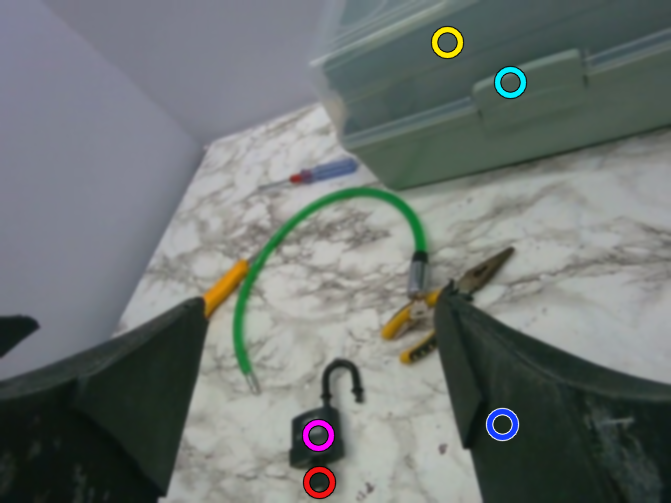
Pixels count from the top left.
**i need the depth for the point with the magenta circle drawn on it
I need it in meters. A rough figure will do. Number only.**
0.40

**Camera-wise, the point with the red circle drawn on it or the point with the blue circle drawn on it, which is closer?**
point with the blue circle drawn on it

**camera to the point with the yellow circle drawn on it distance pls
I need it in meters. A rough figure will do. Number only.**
0.38

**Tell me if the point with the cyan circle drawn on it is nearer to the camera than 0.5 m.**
Yes

